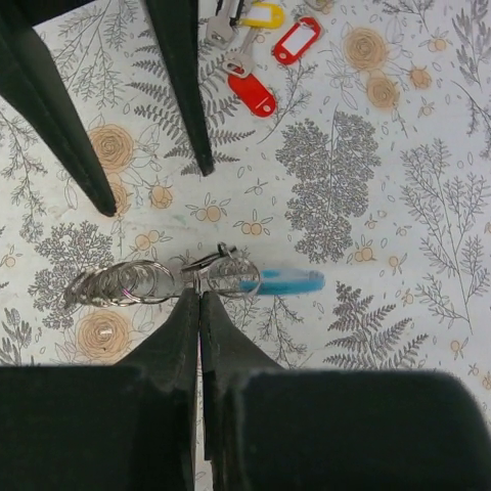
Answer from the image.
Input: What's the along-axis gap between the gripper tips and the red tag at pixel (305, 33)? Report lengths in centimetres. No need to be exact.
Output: ~28cm.
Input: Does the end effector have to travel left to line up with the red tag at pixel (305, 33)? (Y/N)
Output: N.
